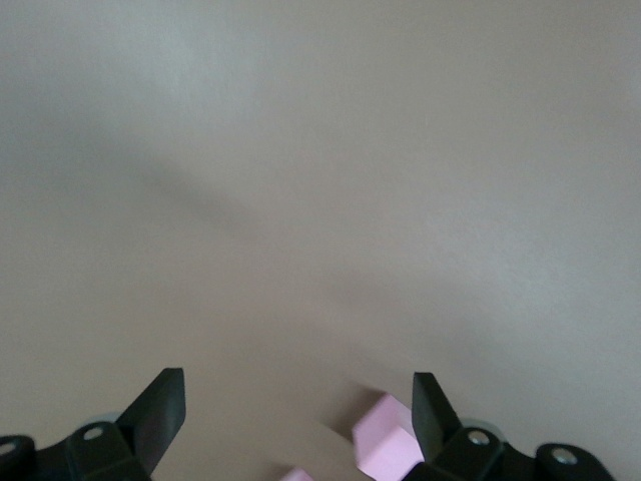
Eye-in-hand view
(1) The pink block at (386, 447) — how much sideways and how much up or down to line up?
Solution: right: 0.070 metres / down: 0.148 metres
(2) How far back from the lens is the pink block at (386, 447)?
Solution: 0.368 metres
